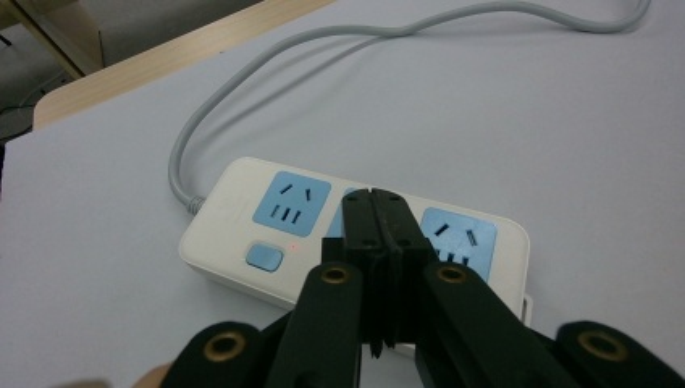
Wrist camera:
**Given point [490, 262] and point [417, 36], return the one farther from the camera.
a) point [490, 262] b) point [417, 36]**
b)

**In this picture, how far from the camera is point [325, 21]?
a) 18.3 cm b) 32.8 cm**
b)

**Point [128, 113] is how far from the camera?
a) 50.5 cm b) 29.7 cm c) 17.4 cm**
b)

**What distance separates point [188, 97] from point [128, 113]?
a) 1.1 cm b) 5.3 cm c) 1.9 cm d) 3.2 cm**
b)

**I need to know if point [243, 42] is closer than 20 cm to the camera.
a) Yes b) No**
b)

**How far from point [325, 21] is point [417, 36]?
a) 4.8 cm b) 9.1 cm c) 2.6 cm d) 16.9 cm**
b)

